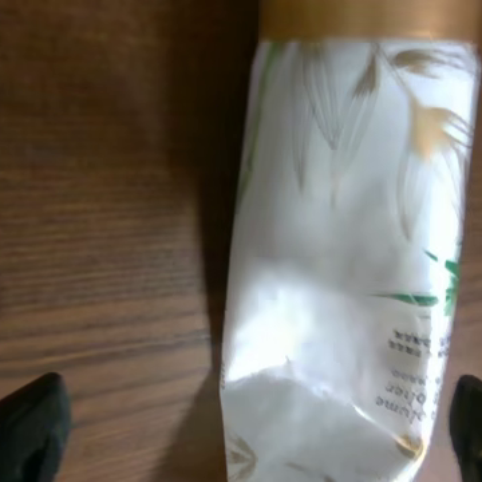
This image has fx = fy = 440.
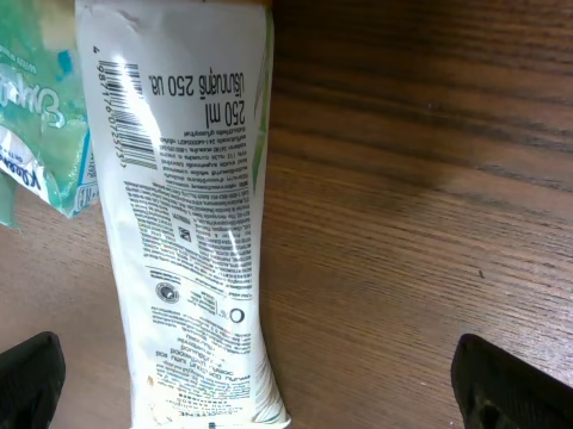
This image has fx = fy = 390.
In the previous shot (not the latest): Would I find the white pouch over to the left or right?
right
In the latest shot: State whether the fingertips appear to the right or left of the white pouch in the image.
right
